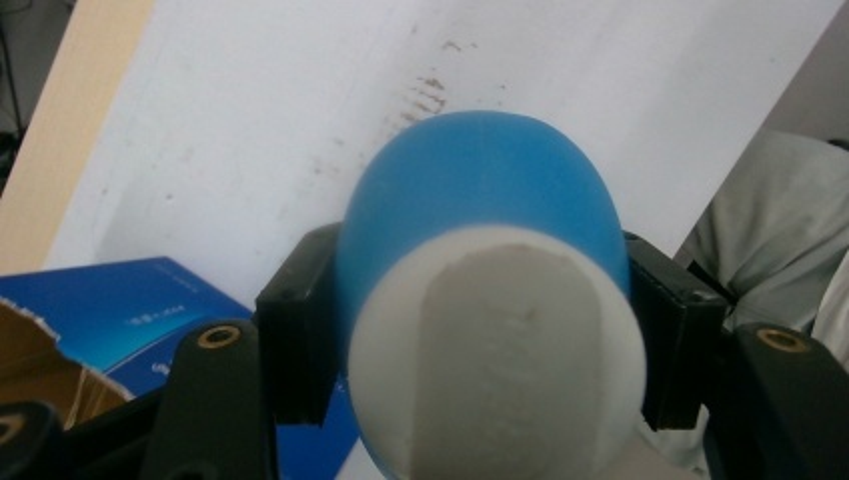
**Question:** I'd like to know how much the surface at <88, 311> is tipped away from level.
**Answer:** 88°

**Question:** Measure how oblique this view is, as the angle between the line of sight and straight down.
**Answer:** 10°

